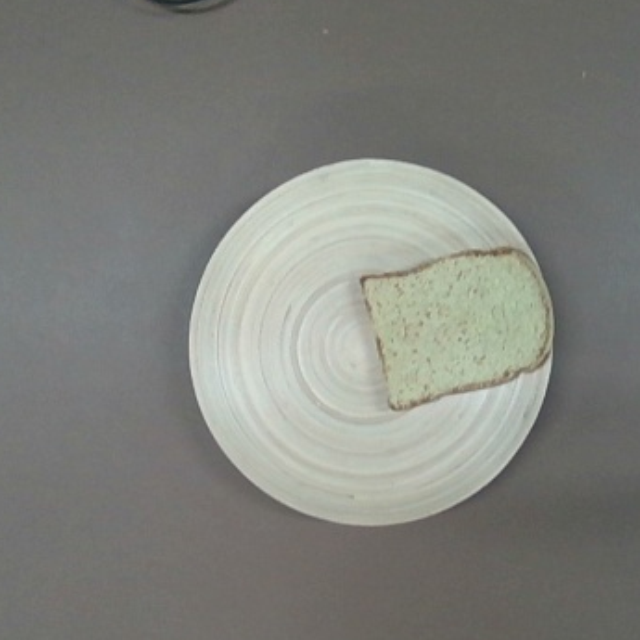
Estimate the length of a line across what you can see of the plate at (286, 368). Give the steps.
Actual size ≈ 30.7 cm
Opposite edges: (333, 165), (399, 521)
Size in pixels = sqrt((399 - 333)^2 + (521 - 165)^2) = 362 px
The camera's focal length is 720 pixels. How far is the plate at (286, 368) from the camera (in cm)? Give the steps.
Distance = focal length * actual size / size in pixels = 720 * 30.7 / 362 = 61.1 cm
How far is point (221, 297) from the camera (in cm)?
61.6
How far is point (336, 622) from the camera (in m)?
0.672
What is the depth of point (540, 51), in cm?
59.9
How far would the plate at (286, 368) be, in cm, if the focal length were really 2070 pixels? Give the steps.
Distance = focal length * actual size / size in pixels = 2070 * 30.7 / 362 = 175.5 cm
